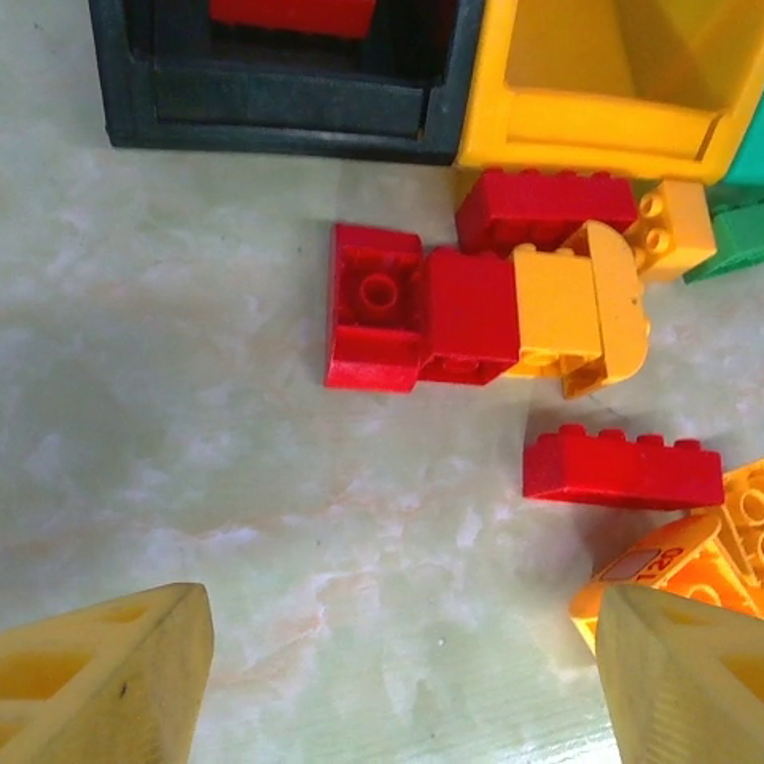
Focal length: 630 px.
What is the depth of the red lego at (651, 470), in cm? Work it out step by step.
Real span ≈ 7.0 cm
Opposite edges: (523, 458), (721, 478)
Apparent span = √((721 - 523)² + (478 - 458)²) = 199 px
Distance from the camera = focal length · real span / apparent span = 630 · 7.0 / 199 = 22.2 cm
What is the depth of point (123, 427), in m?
0.205
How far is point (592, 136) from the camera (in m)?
0.241
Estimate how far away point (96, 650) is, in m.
0.070
